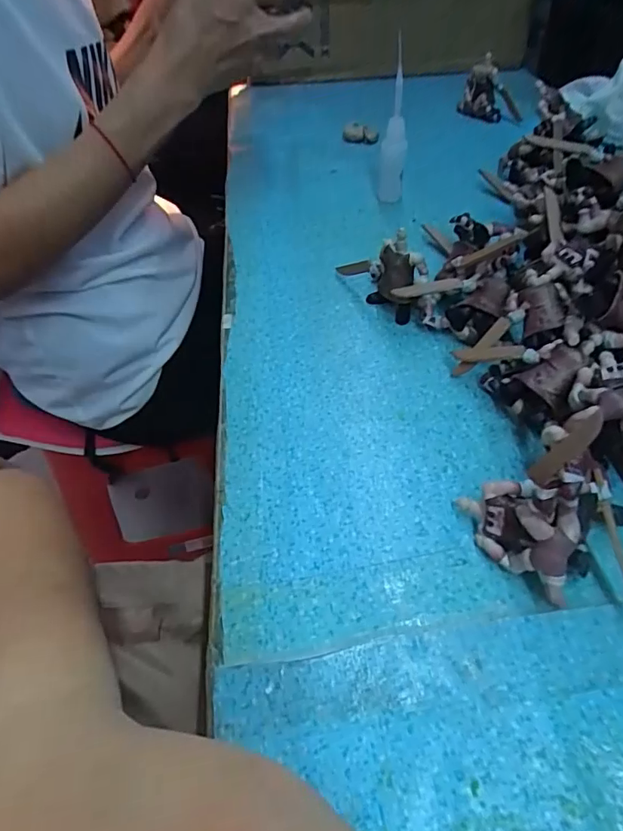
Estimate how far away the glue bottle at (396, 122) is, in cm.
42.3
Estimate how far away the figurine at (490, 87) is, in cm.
53.9
